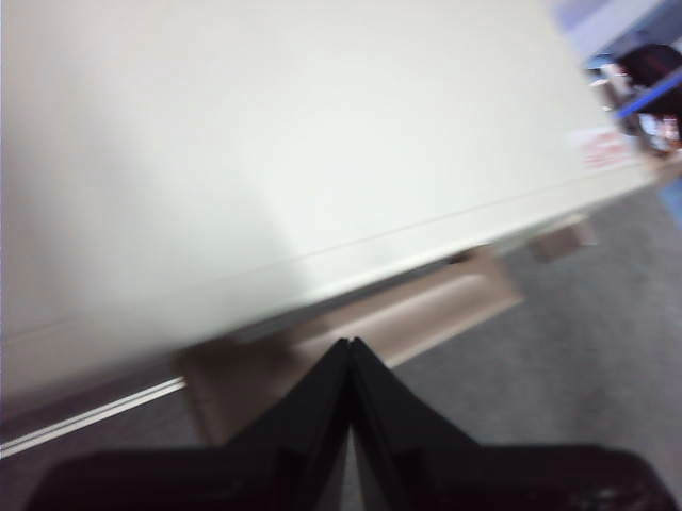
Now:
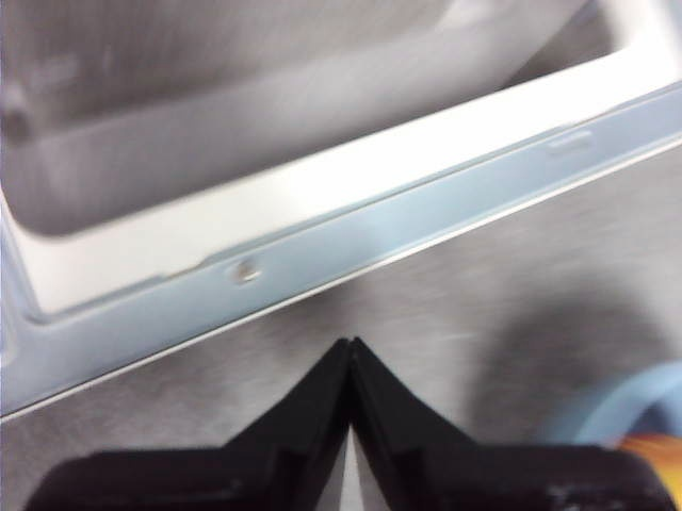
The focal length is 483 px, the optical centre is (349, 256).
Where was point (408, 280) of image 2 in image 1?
out of view
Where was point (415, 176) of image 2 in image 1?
out of view
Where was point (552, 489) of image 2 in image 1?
on the gripper
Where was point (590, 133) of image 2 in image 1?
out of view
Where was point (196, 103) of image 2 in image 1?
out of view
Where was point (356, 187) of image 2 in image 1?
out of view
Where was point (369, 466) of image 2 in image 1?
on the gripper
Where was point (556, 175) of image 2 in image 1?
out of view
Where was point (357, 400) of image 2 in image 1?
on the gripper
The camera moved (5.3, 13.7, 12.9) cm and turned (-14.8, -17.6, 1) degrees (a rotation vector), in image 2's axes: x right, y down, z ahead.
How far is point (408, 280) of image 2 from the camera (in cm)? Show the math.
Same point in image 1: out of view, so can't triangulate
Estimated depth ≈ 20.8 cm
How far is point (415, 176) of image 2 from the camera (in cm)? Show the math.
Same point in image 1: out of view, so can't triangulate
Estimated depth ≈ 16.7 cm
